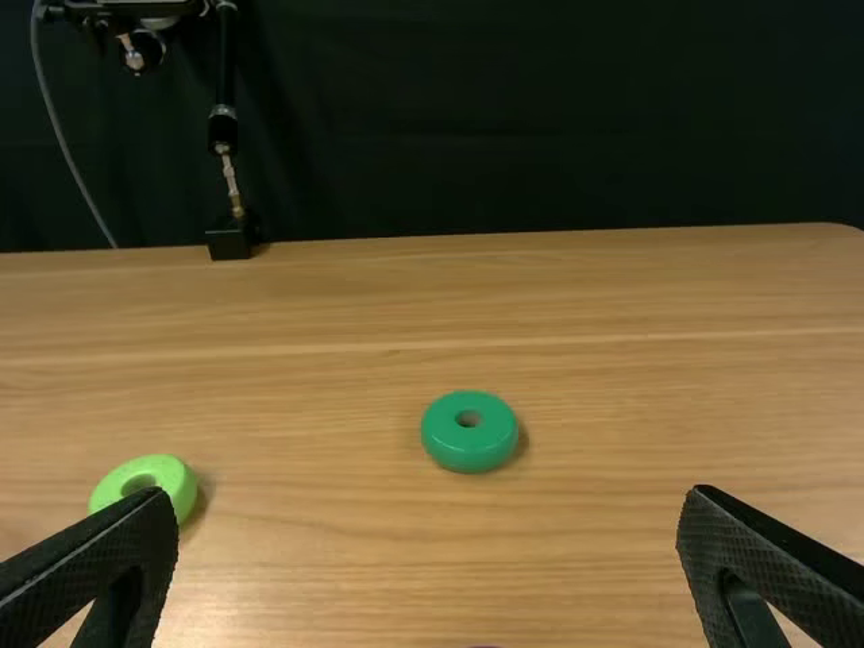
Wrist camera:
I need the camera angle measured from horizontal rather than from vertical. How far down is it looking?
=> 31 degrees
